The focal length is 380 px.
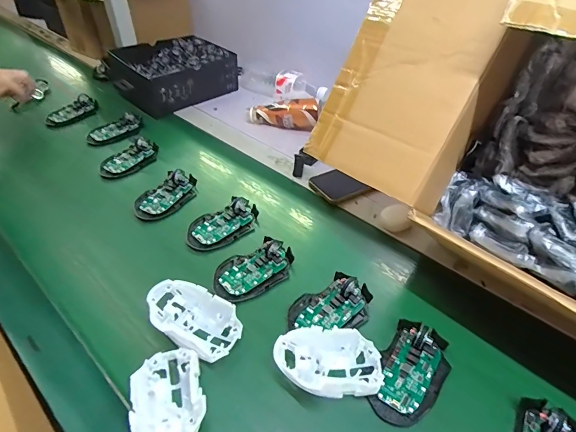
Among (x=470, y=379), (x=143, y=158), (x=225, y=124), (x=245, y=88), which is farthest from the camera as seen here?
(x=245, y=88)

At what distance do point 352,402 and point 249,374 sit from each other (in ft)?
0.375

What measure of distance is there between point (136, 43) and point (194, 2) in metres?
0.215

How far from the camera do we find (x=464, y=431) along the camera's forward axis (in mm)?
429

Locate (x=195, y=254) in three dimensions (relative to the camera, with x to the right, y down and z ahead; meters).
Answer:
(-0.134, 0.056, 0.554)

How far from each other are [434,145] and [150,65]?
73.9 cm

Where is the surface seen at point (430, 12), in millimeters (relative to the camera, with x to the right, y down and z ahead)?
(160, -229, 433)

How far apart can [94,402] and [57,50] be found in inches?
47.49

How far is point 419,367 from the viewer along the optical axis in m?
0.415

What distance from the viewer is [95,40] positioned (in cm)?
111.6

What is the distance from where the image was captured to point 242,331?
442 millimetres

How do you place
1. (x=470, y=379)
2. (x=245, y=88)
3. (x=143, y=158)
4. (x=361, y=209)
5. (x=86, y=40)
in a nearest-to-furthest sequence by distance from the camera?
(x=470, y=379), (x=361, y=209), (x=143, y=158), (x=245, y=88), (x=86, y=40)

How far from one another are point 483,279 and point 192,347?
384 mm

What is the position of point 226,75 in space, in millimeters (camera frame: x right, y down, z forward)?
(-144, -330, 900)

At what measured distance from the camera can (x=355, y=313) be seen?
470mm

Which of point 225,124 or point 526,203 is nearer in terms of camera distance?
point 526,203

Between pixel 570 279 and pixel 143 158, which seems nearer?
pixel 570 279

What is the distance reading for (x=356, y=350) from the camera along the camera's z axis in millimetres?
426

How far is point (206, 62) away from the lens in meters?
0.866

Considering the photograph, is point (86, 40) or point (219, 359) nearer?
point (219, 359)

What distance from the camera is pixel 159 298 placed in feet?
1.479

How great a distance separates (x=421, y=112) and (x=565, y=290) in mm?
248

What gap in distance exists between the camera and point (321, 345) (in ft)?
1.390
